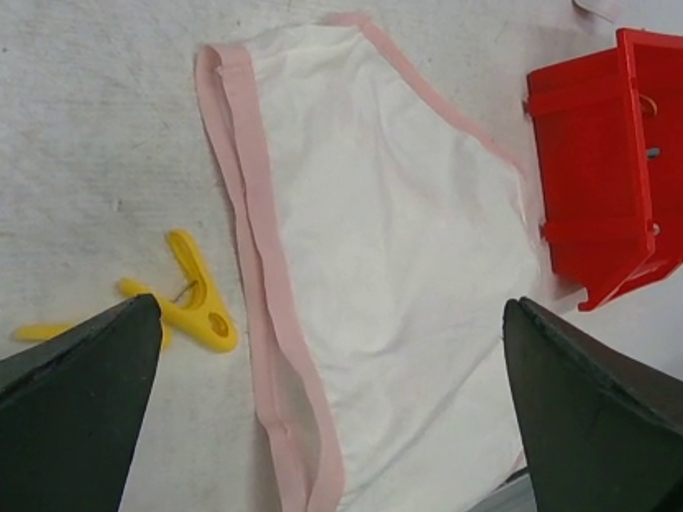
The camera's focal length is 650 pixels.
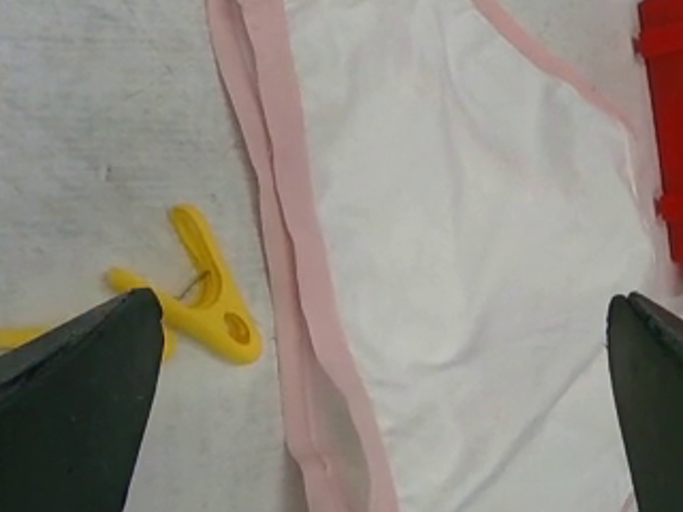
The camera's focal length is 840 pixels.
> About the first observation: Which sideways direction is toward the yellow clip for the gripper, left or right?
Left.
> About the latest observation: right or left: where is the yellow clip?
Left.
